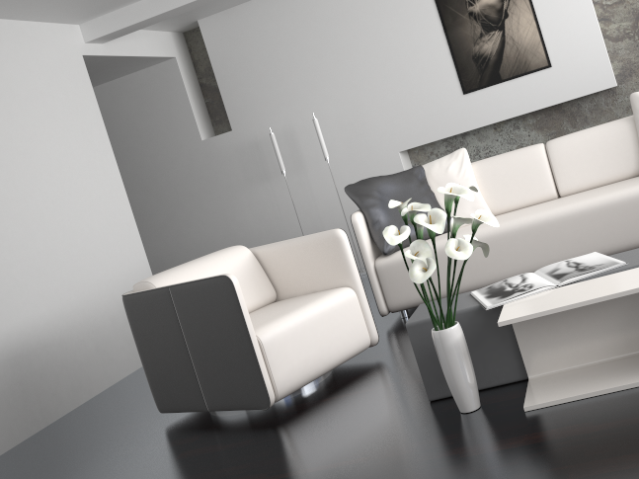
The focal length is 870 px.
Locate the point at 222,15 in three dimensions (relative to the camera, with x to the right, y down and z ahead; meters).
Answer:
(-0.85, -1.96, 7.56)

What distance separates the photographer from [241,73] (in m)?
7.61

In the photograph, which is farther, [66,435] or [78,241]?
[78,241]

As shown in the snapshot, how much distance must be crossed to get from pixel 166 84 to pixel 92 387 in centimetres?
316

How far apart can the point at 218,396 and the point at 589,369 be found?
173cm

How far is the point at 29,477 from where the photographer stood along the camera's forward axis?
4.26 metres

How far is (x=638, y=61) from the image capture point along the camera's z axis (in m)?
6.75

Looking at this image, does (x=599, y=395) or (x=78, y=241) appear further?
(x=78, y=241)

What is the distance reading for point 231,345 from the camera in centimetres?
388

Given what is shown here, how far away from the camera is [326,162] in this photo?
7501 millimetres

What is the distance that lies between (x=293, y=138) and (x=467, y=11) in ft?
6.09

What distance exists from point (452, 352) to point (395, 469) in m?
0.47

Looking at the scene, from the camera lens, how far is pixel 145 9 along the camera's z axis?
6.34 metres

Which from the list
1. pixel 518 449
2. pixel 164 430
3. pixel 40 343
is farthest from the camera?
pixel 40 343

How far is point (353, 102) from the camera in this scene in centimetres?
732

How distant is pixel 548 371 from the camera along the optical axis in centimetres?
316

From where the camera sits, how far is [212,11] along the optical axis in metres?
7.45

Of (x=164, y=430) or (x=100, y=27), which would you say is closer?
(x=164, y=430)

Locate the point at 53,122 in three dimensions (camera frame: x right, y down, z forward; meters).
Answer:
(-1.79, -0.80, 6.00)

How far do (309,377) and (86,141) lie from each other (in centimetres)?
310

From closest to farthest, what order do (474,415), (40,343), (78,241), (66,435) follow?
(474,415), (66,435), (40,343), (78,241)

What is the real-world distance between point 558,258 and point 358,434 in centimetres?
184

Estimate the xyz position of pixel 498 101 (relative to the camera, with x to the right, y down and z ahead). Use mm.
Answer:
(1450, -1120, 6909)
